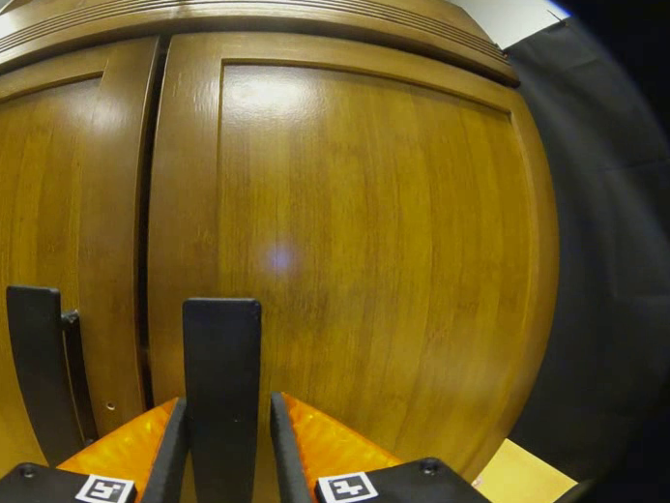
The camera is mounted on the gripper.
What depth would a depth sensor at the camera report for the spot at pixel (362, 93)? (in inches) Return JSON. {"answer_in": 6.5}
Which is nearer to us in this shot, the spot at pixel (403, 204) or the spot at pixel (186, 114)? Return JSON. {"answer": "spot at pixel (186, 114)"}
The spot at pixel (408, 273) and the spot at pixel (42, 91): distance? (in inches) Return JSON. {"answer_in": 10.4}
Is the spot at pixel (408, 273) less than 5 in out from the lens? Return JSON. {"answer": false}
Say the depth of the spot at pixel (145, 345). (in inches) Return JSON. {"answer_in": 5.1}
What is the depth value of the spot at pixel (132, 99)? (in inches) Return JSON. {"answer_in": 5.0}
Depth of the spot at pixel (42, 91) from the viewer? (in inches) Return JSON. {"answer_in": 4.2}
